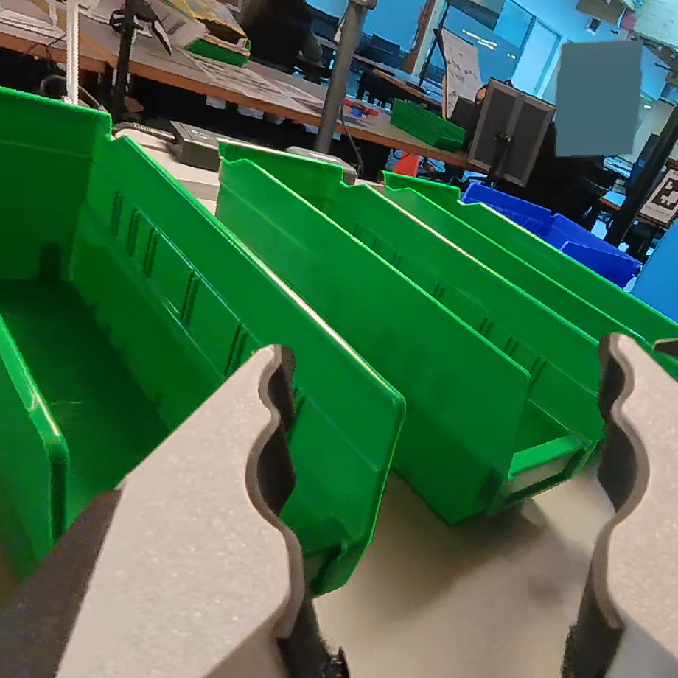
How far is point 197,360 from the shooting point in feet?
0.96

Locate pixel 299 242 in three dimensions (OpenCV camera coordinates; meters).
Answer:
(-0.019, -0.055, 0.375)

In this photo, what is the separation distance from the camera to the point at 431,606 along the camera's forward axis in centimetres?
25.3

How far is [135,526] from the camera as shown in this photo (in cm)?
8.7

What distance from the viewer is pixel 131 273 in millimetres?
347

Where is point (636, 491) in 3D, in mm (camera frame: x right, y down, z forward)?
(45, 23, 80)

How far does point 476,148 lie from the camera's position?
217.4 centimetres

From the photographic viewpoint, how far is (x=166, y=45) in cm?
207.2

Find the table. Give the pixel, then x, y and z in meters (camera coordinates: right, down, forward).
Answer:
(453, 603), at (0.053, 0.123, 0.257)

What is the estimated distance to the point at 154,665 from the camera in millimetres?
67

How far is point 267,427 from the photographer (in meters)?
0.10
